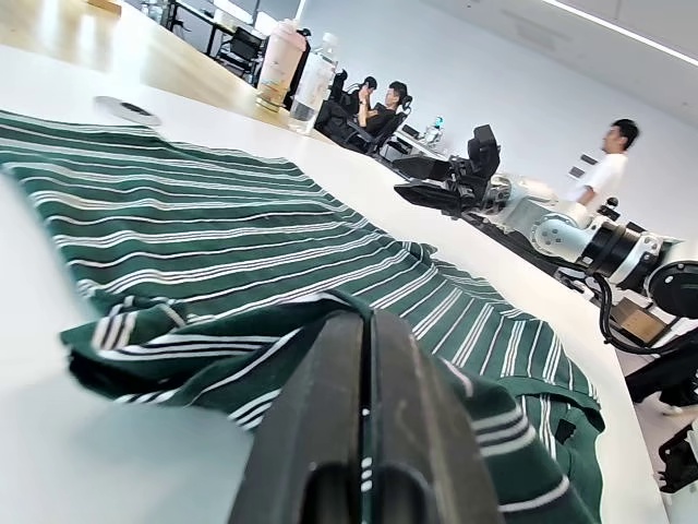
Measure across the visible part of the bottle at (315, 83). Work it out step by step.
Physical size ≈ 5.6 cm
Edges: (301, 78), (327, 87)
Apparent size = √((327 − 301)² + (87 − 78)²) = 28 px
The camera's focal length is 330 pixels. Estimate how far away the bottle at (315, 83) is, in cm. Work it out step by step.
Depth = focal length × physical size ÷ apparent size = 330 × 5.6 ÷ 28 = 66.0 cm
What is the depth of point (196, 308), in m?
0.171
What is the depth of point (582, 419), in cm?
25.1
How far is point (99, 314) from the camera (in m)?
0.149
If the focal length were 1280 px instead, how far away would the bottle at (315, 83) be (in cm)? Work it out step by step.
Depth = focal length × physical size ÷ apparent size = 1280 × 5.6 ÷ 28 = 256.0 cm
